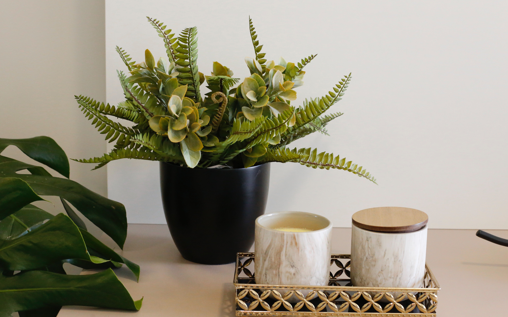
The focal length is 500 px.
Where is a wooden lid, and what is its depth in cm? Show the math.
Location: (390, 219)
Edge pixels: (352, 219), (427, 220)
Size in the image = √((427 - 352)² + (220 - 219)²) = 75 px
Real size ≈ 8.9 cm
Depth = focal length × real size / size in the image = 500 × 8.9 / 75 = 59.3 cm
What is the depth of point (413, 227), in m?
0.574
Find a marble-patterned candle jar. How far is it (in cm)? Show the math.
Location: (388, 248)
Edge pixels: (376, 286), (401, 207)
Size in the image = √((401 - 376)² + (286 - 207)²) = 83 px
Real size ≈ 9.7 cm
Depth = focal length × real size / size in the image = 500 × 9.7 / 83 = 58.4 cm
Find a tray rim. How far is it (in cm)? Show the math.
Location: (333, 287)
Edge pixels: (236, 275), (440, 287)
Size in the image = √((440 - 236)² + (287 - 275)²) = 204 px
Real size ≈ 23.8 cm
Depth = focal length × real size / size in the image = 500 × 23.8 / 204 = 58.3 cm
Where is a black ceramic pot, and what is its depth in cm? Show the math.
Location: (213, 209)
Edge pixels: (166, 220), (267, 196)
Size in the image = √((267 - 166)² + (220 - 196)²) = 104 px
Real size ≈ 14.7 cm
Depth = focal length × real size / size in the image = 500 × 14.7 / 104 = 70.7 cm
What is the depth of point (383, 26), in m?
0.876
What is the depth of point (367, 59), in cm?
88.5
